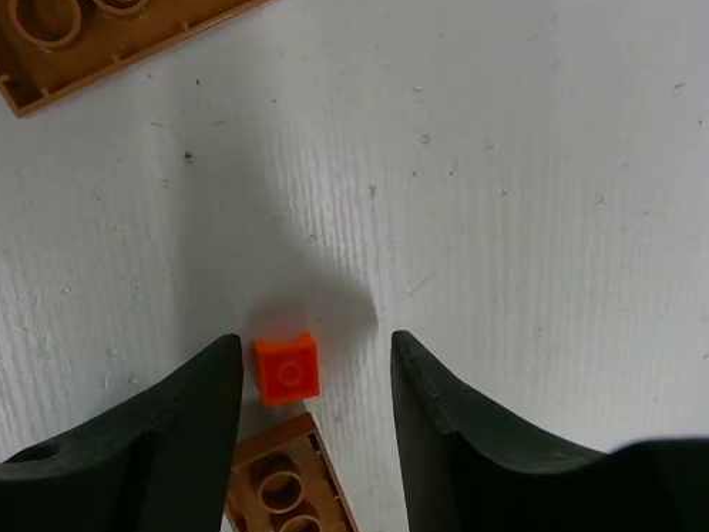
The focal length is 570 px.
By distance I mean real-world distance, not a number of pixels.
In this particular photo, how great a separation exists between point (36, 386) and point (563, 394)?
159 millimetres

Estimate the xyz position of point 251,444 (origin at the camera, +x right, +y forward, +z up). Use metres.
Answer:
(-0.028, 0.152, -0.049)

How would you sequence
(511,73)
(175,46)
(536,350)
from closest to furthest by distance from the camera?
1. (175,46)
2. (511,73)
3. (536,350)

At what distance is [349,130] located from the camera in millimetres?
147

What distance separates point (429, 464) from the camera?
0.295ft

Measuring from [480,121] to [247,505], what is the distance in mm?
125

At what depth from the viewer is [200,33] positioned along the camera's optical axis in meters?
0.13

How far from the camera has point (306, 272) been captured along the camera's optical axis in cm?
15.3

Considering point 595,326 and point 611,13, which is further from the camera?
point 595,326

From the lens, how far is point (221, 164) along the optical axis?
0.457 ft

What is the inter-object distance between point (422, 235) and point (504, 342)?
4.6 cm

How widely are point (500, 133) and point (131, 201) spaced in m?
0.10

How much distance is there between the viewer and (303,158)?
14.5 centimetres

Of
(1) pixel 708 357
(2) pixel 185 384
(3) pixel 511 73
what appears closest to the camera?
(2) pixel 185 384

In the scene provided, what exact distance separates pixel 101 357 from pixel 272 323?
45mm

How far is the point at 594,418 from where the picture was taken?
0.20m

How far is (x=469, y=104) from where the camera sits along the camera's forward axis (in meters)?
0.15

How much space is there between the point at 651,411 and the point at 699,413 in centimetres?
2.3

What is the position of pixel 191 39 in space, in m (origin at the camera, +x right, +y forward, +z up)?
(-0.038, 0.131, 0.053)

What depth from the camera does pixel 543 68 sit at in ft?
0.52

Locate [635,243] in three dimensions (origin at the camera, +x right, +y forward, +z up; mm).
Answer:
(90, 183, 7)

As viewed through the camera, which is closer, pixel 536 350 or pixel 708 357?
pixel 536 350

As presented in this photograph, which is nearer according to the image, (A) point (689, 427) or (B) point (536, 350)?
(B) point (536, 350)
